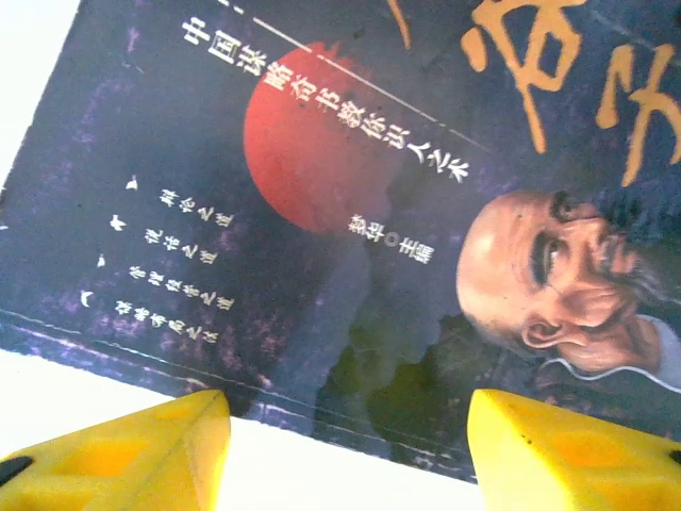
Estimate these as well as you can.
**Question:** Which is nearer to the camera, would you say: point <527, 277> or point <529, 466>?
**Answer:** point <529, 466>

**Question:** Which is nearer to the camera, would you say: point <93, 171> or point <348, 454>?
**Answer:** point <93, 171>

**Question:** Quick one: depth of point <370, 287>?
**Answer:** about 10.0 centimetres

